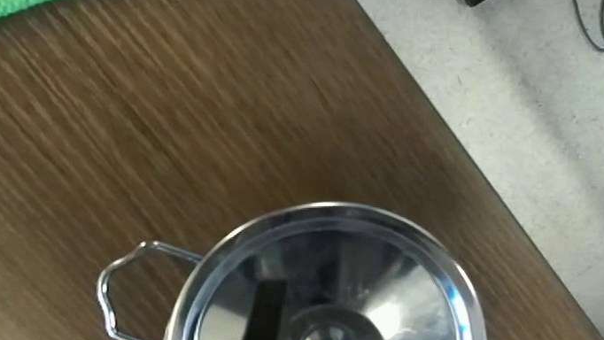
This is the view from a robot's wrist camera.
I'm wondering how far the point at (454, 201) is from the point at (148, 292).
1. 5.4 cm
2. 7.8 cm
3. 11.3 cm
3
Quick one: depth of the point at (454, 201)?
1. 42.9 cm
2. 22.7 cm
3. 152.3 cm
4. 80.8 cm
2
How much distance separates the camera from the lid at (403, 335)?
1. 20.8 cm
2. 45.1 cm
1
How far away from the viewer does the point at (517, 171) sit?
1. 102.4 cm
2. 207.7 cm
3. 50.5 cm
1
